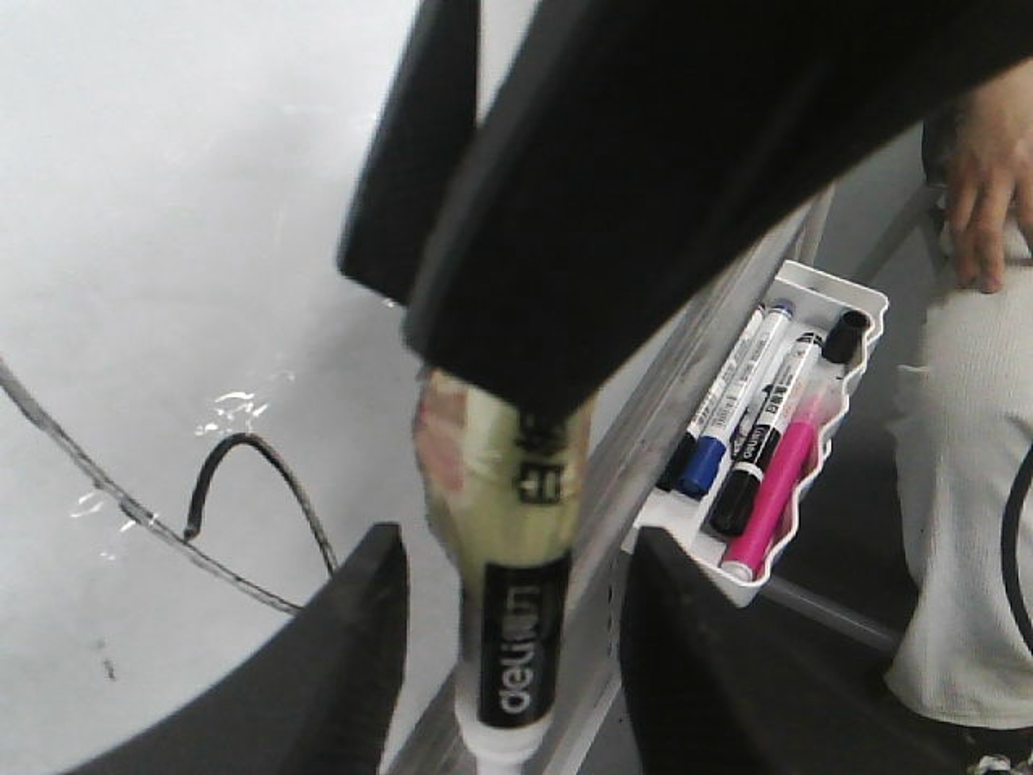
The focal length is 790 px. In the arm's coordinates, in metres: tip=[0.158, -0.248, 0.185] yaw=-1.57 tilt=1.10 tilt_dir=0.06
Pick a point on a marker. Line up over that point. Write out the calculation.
Marker: pixel (517, 614)
Going straight down, the gripper lands at: (514, 581)
Error right in the image ≈ 0.002 m
Error up in the image ≈ -0.011 m
Image right, in the arm's axes = (cos(yaw), sin(yaw)) = (cos(-1.57), sin(-1.57)) = (0.001, -1.000)
Image up, in the arm's axes = (-sin(yaw), cos(yaw)) = (1.000, 0.001)
Move = error right × image right + error up × image up = 0.002 × (0.001, -1.000) + (-0.011) × (1.000, 0.001) = (-0.011, -0.002) m
Goal = tip + move = (0.158, -0.248) + (-0.011, -0.002) = (0.147, -0.250) m
Length of the move = √((-0.011)² + (-0.002)²) = 0.011 m
Already lined up (within 0.02 m)? 0.011 < 0.02, so yes
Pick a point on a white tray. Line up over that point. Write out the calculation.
White tray: pixel (744, 588)
Going straight down, the gripper lands at: (514, 581)
Error right in the image ≈ 0.084 m
Error up in the image ≈ 0.109 m
Image right, in the arm's axes = (cos(yaw), sin(yaw)) = (cos(-1.57), sin(-1.57)) = (0.001, -1.000)
Image up, in the arm's axes = (-sin(yaw), cos(yaw)) = (1.000, 0.001)
Move = error right × image right + error up × image up = 0.084 × (0.001, -1.000) + 0.109 × (1.000, 0.001) = (0.109, -0.084) m
Goal = tip + move = (0.158, -0.248) + (0.109, -0.084) = (0.267, -0.332) m
Length of the move = √(0.109² + (-0.084)²) = 0.138 m
Already lined up (within 0.02 m)? 0.138 ≥ 0.02, so no
